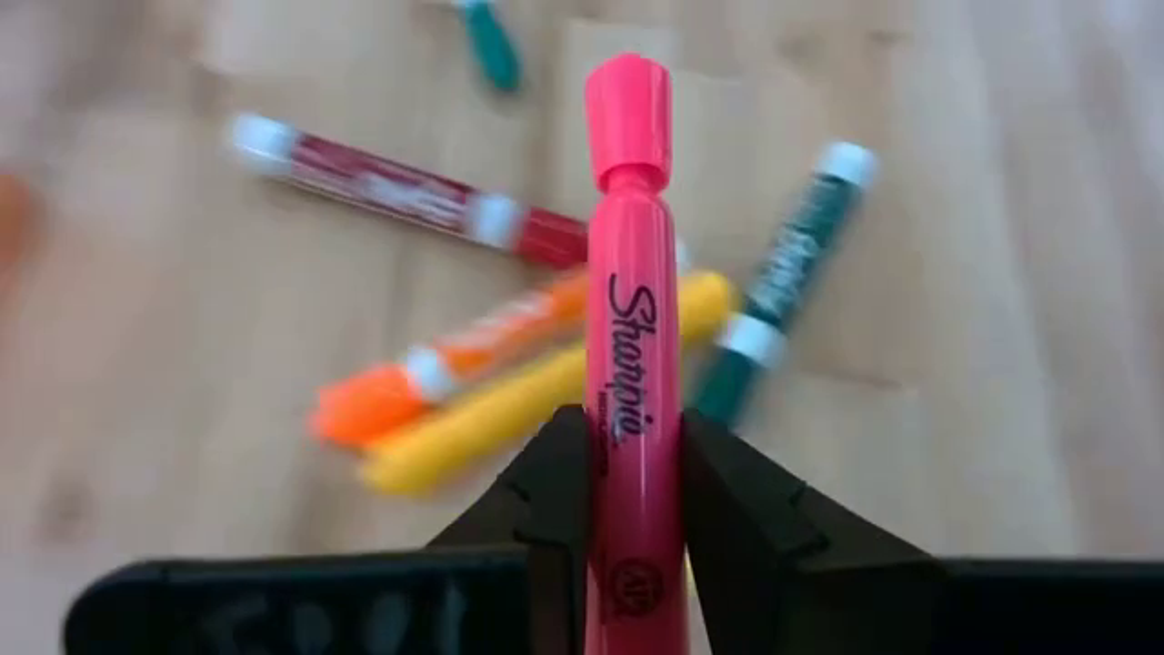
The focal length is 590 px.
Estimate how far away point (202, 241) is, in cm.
19.1
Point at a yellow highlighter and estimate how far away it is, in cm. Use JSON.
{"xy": [426, 452], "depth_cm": 16.2}
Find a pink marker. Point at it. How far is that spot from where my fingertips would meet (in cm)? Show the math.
Where the fingertips would meet: pixel (641, 436), depth ~ 11.0 cm
Pink marker: pixel (637, 612), depth ~ 8.8 cm
Forward = object depth - fingertip depth = 8.8 - 11.0 = -2.2 cm
Right of the fingertips ~ -0.3 cm
Down from the fingertips ~ 2.3 cm
Distance = sqrt(forward**2 + right**2 + down**2) = sqrt((-2.2)**2 + (-0.3)**2 + 2.3**2) = 3.2 cm
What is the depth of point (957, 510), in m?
0.187
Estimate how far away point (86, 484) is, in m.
0.165
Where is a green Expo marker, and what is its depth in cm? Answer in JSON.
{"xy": [750, 342], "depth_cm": 18.1}
